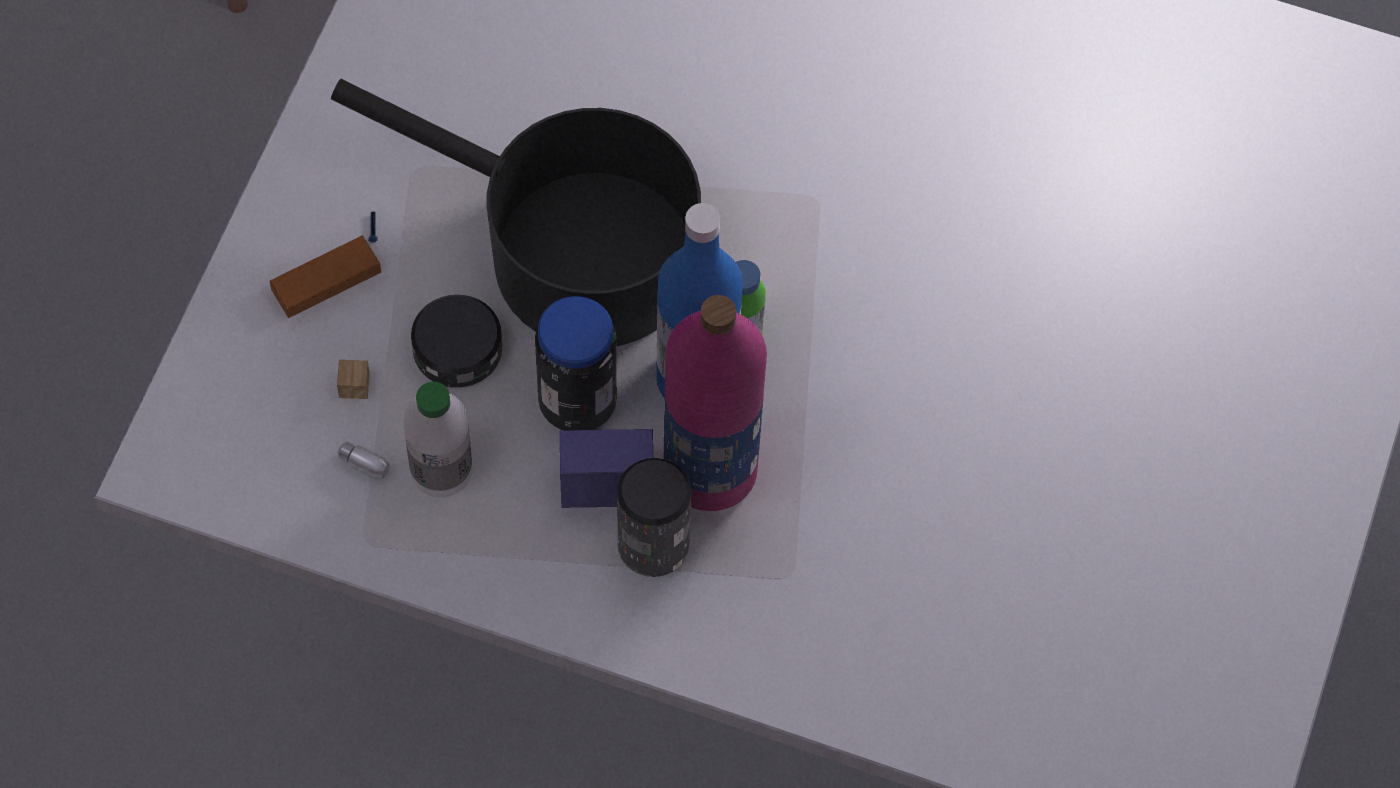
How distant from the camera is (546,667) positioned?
3970 millimetres

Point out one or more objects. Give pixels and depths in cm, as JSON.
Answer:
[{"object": "bottle", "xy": [438, 441], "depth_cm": 295.6}, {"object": "jar", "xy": [576, 364], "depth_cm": 296.2}]

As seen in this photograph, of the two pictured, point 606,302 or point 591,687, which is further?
point 591,687

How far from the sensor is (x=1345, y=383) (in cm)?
312.6

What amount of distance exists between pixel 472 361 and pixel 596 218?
209 mm

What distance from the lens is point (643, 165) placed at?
3174mm

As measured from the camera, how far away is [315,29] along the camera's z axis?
4373 millimetres

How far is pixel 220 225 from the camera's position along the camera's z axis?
13.897ft

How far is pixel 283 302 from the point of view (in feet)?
10.237

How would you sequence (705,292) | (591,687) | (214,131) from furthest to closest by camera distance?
(214,131)
(591,687)
(705,292)

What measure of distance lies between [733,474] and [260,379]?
18.37 inches

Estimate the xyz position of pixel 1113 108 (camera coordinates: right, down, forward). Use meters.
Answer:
(0.409, -0.282, 3.259)

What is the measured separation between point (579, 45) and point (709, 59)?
0.130 m

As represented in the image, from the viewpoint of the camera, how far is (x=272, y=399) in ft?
10.158

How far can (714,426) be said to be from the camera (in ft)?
9.495

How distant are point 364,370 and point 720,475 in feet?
1.177

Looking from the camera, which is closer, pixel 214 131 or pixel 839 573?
pixel 839 573

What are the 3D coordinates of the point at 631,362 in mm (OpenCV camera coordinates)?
(-65, -30, 3121)
